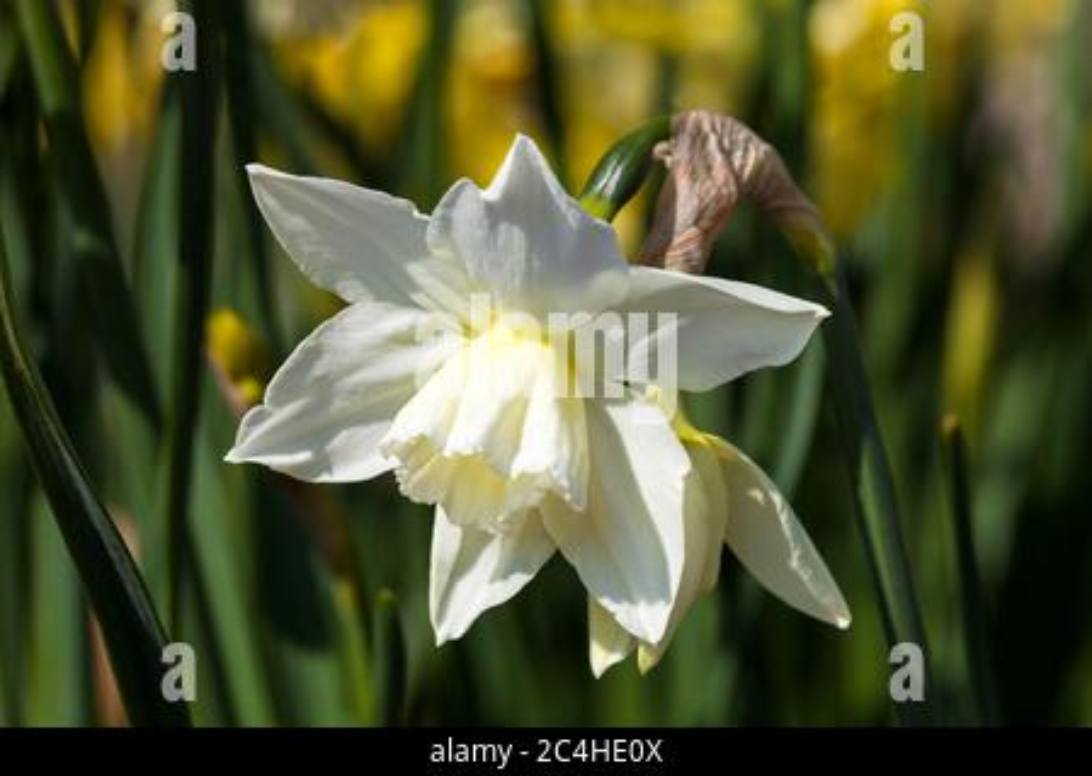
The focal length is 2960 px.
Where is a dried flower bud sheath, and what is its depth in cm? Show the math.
Pixel: (717, 192)
Edges: (663, 187), (809, 200)
Span in the image = √((809 - 663)² + (200 - 187)²) = 147 px
Actual span ≈ 2.0 cm
Distance = focal length × actual span / span in the image = 2960 × 2.0 / 147 = 40.3 cm
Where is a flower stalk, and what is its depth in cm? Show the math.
Pixel: (685, 248)
Edges: (675, 117), (933, 719)
Span in the image = √((933 - 675)² + (719 - 117)²) = 655 px
Actual span ≈ 9.2 cm
Distance = focal length × actual span / span in the image = 2960 × 9.2 / 655 = 41.6 cm
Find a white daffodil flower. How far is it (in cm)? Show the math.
Pixel: (505, 384)
Edges: (248, 170), (797, 568)
Span in the image = √((797 - 248)² + (568 - 170)²) = 678 px
Actual span ≈ 9.3 cm
Distance = focal length × actual span / span in the image = 2960 × 9.3 / 678 = 40.6 cm
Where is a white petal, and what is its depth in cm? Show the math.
Pixel: (627, 515)
Edges: (627, 401), (629, 631)
Span in the image = √((629 - 627)² + (631 - 401)²) = 230 px
Actual span ≈ 3.2 cm
Distance = focal length × actual span / span in the image = 2960 × 3.2 / 230 = 41.2 cm
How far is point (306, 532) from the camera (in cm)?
55.0
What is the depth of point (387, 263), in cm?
41.1
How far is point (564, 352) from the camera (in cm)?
40.7
